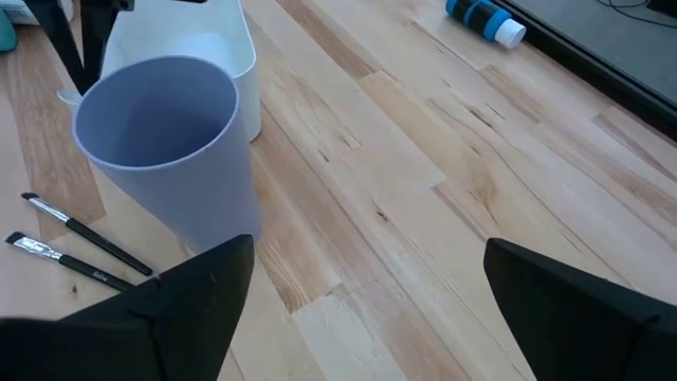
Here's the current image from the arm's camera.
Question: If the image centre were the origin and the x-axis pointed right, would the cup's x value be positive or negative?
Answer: Negative.

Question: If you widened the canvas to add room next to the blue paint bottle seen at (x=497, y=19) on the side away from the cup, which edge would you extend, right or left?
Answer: Right.

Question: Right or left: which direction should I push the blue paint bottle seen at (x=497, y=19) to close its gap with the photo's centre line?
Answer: Left.

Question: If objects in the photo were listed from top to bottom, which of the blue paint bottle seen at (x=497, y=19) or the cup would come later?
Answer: The cup.

